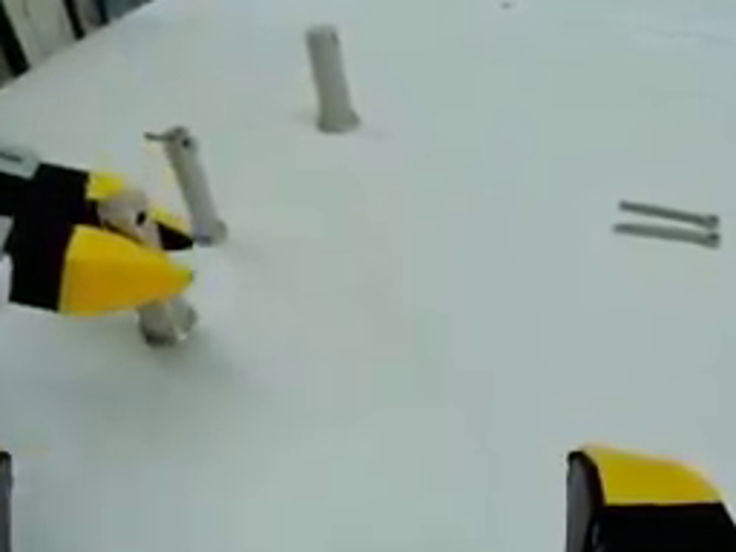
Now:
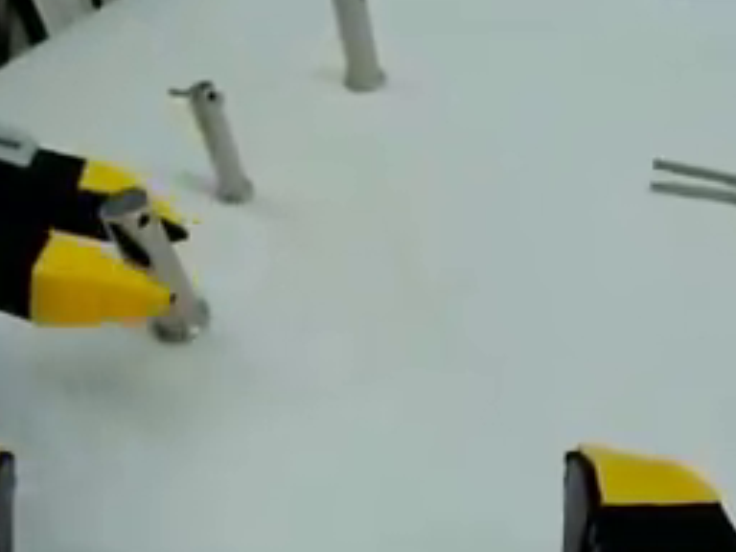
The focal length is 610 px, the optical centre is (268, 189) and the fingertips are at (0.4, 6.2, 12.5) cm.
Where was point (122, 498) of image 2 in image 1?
[114, 510]
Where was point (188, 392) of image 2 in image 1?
[177, 410]
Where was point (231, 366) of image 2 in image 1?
[218, 388]
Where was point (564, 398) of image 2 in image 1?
[544, 413]
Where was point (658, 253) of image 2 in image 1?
[627, 287]
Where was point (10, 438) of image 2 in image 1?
[6, 441]
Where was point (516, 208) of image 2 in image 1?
[485, 247]
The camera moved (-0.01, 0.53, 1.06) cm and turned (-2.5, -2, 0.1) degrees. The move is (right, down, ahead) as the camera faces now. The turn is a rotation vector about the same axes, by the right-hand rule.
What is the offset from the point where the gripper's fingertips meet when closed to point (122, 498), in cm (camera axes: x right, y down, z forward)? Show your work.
Match in image 1: (114, 510)
Lens distortion: too large to triangulate
Depth ≈ 18.4 cm
Right of the camera ≈ -5.0 cm
Down from the camera ≈ 10.5 cm
Offset = (right, down, depth) - fingertips = (-5.0, 10.5, 18.4) - (0.4, 6.2, 12.5) = (-5.4, 4.3, 5.9) cm
If I closed now, would that point be between the fingertips? no
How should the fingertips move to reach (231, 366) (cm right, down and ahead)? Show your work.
Match in image 1: (218, 388)
Lens distortion: small
Corrected for the turn = (218, 388) rotated by (2.5, 2, -0.1) degrees = (240, 359)
Shift in x = 240 - 231 = 9 px, too small to triangulate
Depth ≈ 22.2 cm
Right of the camera ≈ -1.4 cm
Down from the camera ≈ 6.7 cm
Offset = (right, down, depth) - fingertips = (-1.4, 6.7, 22.2) - (0.4, 6.2, 12.5) = (-1.8, 0.5, 9.7) cm
If I closed now, would that point be between the fingertips? no
